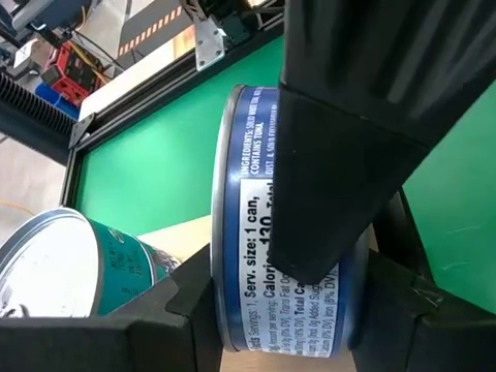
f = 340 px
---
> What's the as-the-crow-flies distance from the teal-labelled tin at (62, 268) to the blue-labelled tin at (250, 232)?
I get 105 mm.
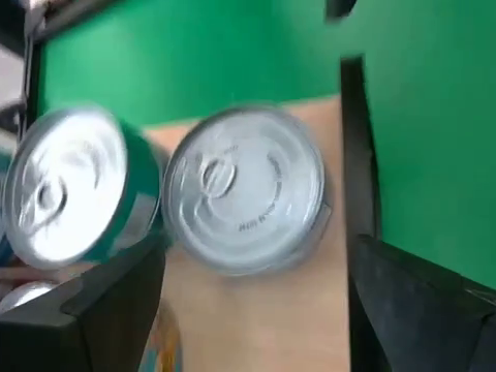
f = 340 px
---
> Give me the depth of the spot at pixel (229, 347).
It's about 177 mm away.
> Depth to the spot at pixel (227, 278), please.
Around 188 mm.
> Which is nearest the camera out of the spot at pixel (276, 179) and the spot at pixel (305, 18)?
Going with the spot at pixel (276, 179).
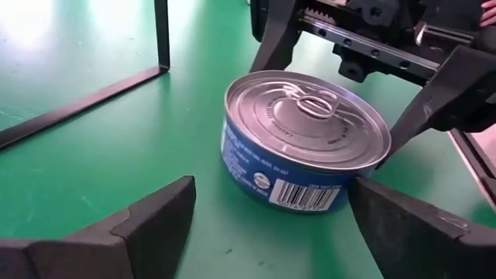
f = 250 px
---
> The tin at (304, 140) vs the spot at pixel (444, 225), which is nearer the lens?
The spot at pixel (444, 225) is nearer.
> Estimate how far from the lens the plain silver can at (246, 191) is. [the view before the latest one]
That's 156 mm.
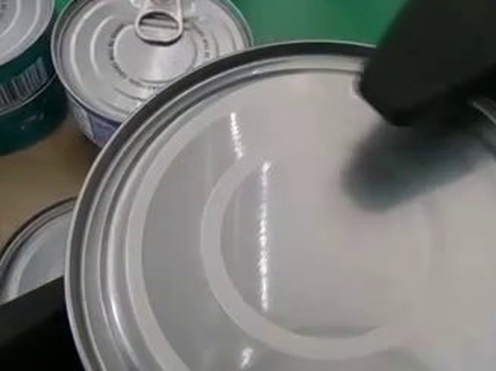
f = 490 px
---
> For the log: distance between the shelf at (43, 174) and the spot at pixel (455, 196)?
About 215 mm apart.
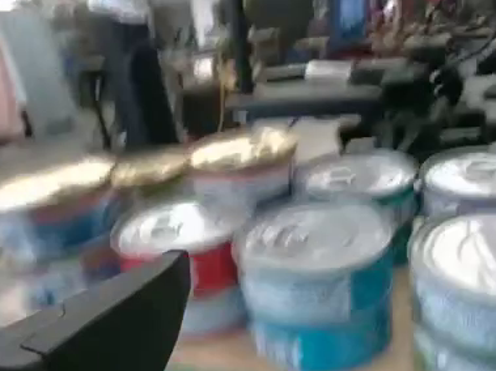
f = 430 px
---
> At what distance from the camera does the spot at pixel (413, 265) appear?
Around 192 mm.
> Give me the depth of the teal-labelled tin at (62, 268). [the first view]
It's 139 mm away.
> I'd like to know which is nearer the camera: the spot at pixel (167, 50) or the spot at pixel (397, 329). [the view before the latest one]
The spot at pixel (397, 329) is nearer the lens.
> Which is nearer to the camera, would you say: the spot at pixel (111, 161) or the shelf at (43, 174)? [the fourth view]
The spot at pixel (111, 161) is closest.
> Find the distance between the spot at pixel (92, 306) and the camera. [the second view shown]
The camera is 60 mm from the spot at pixel (92, 306).
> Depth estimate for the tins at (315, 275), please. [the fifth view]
Maybe 192 mm.
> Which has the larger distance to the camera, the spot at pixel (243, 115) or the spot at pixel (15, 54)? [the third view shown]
The spot at pixel (15, 54).
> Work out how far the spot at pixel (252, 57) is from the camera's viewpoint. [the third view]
267 mm, roughly.
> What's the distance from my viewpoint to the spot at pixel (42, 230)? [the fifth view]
Maybe 289 mm.
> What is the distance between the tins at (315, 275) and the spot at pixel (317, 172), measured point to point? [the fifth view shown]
122 mm
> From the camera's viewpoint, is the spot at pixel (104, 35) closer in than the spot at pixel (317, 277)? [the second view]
no
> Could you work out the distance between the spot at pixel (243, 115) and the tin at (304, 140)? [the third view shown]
I get 29 mm.
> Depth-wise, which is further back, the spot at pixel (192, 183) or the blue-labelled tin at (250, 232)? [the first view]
I think the spot at pixel (192, 183).
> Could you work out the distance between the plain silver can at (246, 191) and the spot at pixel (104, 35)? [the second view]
Just about 478 mm.
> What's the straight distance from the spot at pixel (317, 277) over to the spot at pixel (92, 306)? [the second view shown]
That's roughly 129 mm.
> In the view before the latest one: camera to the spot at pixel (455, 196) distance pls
I'd estimate 80 mm.
